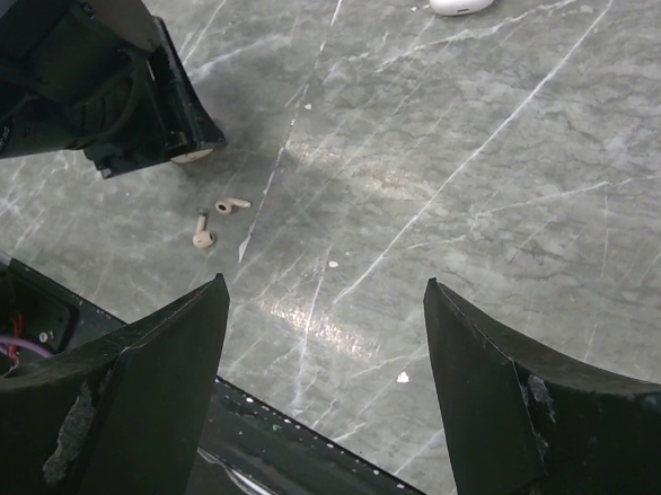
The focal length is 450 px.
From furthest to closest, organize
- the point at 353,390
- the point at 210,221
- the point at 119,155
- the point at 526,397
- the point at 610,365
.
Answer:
the point at 210,221 → the point at 353,390 → the point at 119,155 → the point at 610,365 → the point at 526,397

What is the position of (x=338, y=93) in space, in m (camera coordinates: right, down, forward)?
(0.007, -0.135, 0.385)

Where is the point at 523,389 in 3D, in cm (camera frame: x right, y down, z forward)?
(3.0, 2.2, 6.9)

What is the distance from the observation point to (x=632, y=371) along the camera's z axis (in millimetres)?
298

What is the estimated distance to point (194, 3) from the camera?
1.461 feet

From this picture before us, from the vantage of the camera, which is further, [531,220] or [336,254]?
[336,254]

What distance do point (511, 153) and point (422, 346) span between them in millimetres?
164

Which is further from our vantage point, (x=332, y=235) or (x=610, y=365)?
(x=332, y=235)

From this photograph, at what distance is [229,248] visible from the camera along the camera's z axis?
410 mm

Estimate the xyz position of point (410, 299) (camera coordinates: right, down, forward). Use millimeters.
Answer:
(63, 41, 352)

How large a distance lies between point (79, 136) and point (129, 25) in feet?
0.294

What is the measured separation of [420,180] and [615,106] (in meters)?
0.149

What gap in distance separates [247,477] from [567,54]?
0.428 m

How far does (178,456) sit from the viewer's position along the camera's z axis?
108 millimetres

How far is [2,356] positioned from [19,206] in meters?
0.167

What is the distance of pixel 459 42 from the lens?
1.159 ft

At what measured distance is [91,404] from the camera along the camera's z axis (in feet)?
0.234

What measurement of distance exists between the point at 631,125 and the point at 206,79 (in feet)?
1.205

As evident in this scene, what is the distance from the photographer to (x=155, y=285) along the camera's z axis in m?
0.434

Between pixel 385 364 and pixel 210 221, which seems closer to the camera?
pixel 385 364

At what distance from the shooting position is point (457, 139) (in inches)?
13.72

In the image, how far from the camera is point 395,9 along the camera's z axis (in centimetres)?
37.4

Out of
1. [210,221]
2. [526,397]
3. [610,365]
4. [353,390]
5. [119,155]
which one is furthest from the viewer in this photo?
[210,221]
